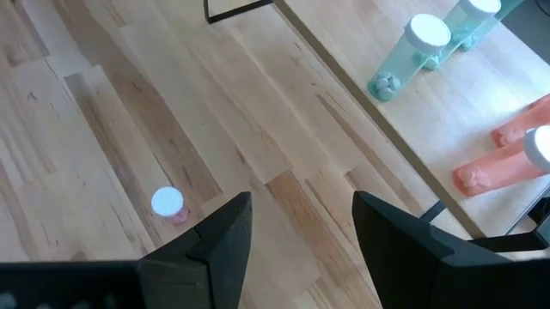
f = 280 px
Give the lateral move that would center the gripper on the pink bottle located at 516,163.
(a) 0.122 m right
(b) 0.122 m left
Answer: a
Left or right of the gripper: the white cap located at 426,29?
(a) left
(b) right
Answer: b
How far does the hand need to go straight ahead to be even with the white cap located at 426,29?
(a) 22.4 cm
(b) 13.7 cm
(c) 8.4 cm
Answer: c
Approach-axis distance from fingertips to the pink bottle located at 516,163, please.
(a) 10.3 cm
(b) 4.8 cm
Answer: b
